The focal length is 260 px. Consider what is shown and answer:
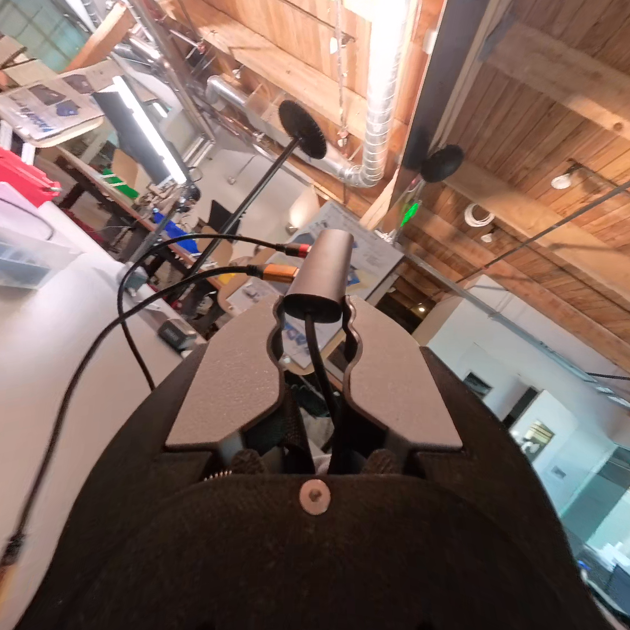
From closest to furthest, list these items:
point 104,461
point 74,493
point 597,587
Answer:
point 104,461 < point 74,493 < point 597,587

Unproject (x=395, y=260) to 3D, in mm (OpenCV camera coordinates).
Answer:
(230, -156, 754)

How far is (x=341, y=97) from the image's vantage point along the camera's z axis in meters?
2.73

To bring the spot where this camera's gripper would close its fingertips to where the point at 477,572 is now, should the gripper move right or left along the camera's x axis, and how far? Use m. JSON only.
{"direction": "right", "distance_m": 0.026}

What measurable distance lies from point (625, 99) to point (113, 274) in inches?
117.54

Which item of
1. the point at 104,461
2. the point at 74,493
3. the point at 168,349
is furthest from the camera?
the point at 168,349

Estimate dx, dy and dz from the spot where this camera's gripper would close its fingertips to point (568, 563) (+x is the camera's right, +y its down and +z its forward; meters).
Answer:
(0.044, 0.051, -0.099)

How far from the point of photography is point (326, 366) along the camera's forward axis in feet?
7.28

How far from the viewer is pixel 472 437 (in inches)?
2.55

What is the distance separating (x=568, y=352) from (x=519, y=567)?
582.9 cm

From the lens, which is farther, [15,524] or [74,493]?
[74,493]

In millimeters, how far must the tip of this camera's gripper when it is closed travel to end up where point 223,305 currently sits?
608

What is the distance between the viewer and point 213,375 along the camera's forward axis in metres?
0.08

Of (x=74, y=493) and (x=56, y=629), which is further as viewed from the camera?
(x=74, y=493)

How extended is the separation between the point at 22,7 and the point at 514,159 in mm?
7297

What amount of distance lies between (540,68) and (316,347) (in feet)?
9.12

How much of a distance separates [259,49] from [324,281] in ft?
16.15

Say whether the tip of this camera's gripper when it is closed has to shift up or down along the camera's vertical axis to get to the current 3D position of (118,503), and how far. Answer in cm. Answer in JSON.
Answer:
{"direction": "down", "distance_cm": 4.5}

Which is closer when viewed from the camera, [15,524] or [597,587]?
[15,524]

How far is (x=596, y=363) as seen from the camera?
4.15m

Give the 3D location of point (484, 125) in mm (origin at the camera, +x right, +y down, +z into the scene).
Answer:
(1637, -1834, 2559)

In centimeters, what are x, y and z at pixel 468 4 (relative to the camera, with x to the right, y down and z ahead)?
(74.5, -150.9, 128.4)

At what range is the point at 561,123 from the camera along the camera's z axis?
2132 millimetres

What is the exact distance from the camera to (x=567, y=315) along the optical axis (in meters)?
3.83

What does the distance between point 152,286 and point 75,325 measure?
208.5cm

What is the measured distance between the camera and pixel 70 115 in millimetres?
905

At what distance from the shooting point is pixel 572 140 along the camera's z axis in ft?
7.18
